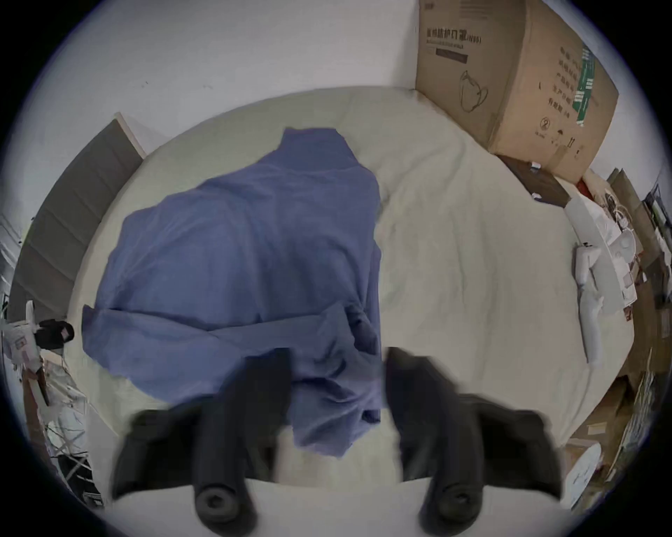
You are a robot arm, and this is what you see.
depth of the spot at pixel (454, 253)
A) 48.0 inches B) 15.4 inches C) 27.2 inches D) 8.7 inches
D
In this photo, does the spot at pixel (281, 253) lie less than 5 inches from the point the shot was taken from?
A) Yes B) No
B
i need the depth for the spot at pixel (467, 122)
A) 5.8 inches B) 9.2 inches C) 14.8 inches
C
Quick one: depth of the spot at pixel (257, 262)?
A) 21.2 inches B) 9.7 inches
B
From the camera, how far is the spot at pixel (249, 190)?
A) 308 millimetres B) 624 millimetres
A
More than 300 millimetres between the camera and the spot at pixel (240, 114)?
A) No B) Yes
B
